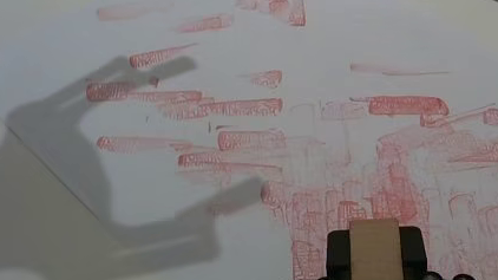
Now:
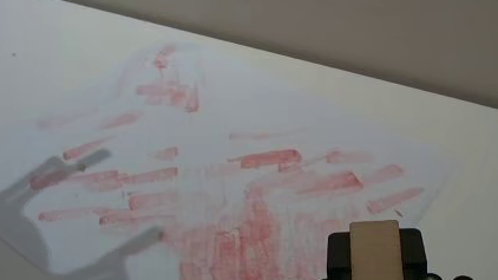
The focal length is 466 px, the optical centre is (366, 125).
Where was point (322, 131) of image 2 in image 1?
[474, 77]
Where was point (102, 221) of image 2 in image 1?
[182, 161]
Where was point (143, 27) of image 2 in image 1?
out of view
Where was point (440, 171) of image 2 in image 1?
out of view
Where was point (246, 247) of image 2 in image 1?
hidden
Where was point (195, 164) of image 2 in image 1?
[306, 98]
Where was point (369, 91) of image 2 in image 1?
out of view
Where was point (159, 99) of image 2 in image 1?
[256, 3]
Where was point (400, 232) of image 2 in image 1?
on the gripper
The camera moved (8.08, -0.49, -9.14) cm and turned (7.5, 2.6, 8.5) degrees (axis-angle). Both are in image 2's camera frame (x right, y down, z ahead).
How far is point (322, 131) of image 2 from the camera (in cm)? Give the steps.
In image 1: (474, 77)
Lens distortion: small
With the camera's turn undone = (474, 77) rotated by (-7.5, -2.6, -8.5) degrees = (448, 124)
Shift in x = 448 - 322 = 126 px
Pixels from centre = 448 - 366 = 82 px
Depth = (focal length * move right - pixels from centre * move ahead) / shift = (466 * 8.08 - 82 * (-9.14)) / 126 = (3765.28 - (-749.48)) / 126 = 4514.76 / 126 = 35.8 cm
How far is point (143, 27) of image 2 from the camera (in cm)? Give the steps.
In image 1: out of view, so can't triangulate
Depth by eye: about 45.5 cm
